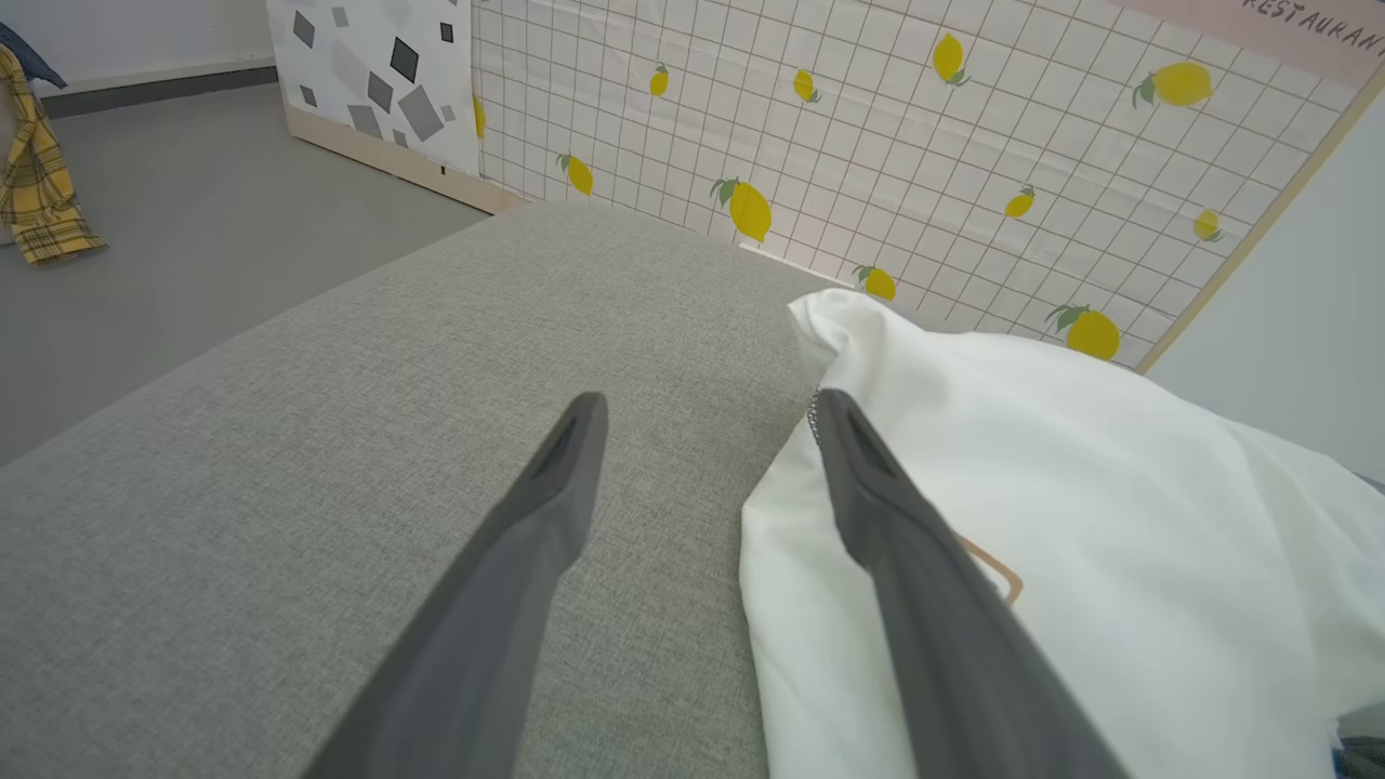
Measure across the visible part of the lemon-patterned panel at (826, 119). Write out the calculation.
True size ~ 119.8 cm
Edges: (475, 42), (1256, 215)
Apparent size = sqrt((1256 - 475)**2 + (215 - 42)**2) = 800 px
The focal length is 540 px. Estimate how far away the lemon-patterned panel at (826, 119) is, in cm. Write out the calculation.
Distance from the camera = focal length * true size / apparent size = 540 * 119.8 / 800 = 80.9 cm
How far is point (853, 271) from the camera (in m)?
0.896
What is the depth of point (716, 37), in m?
0.789
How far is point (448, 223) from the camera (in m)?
1.063
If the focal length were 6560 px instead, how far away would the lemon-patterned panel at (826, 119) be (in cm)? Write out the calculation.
Distance from the camera = focal length * true size / apparent size = 6560 * 119.8 / 800 = 982.4 cm
